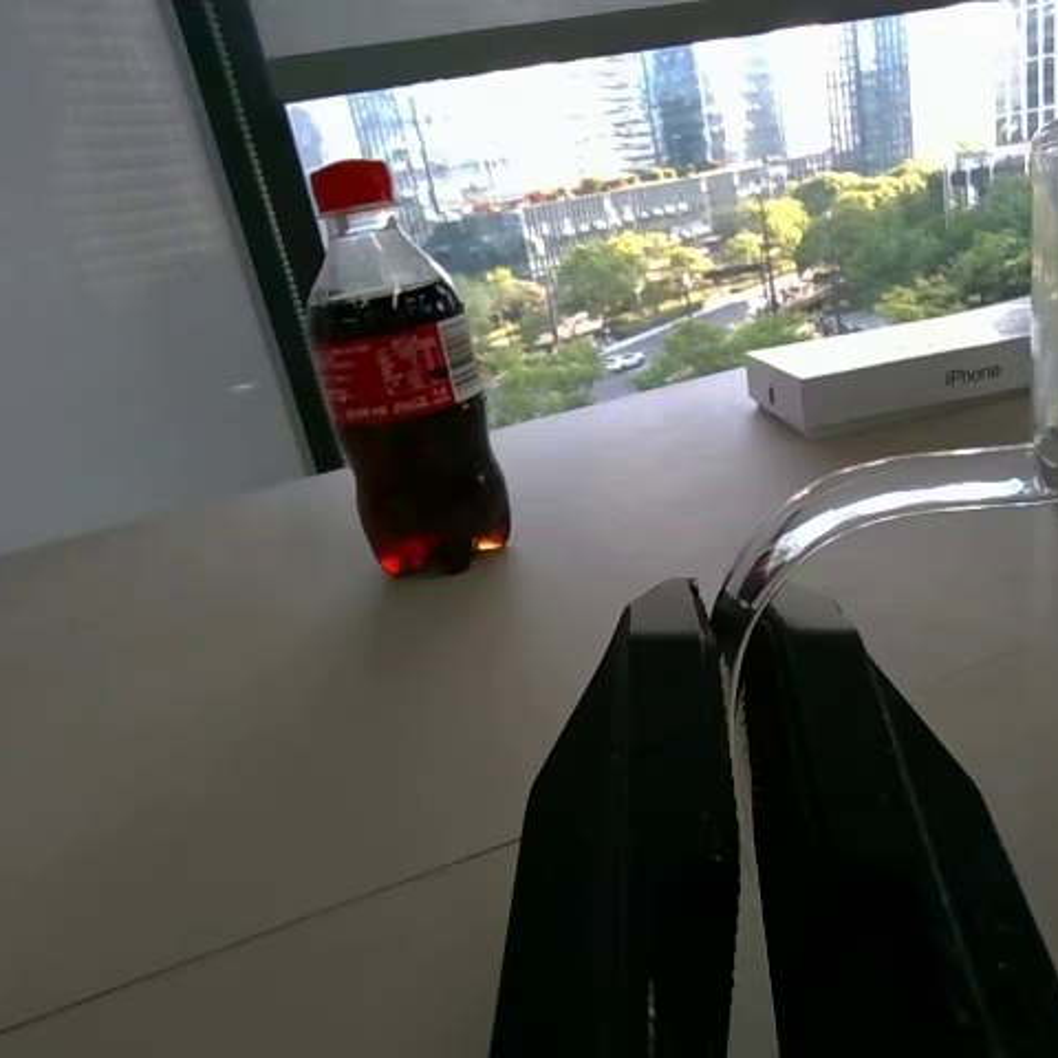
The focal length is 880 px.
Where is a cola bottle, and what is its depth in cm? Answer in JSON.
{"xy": [391, 331], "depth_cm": 31.4}
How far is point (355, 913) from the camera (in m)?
0.175
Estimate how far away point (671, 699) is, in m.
0.071
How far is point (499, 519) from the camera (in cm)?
35.6
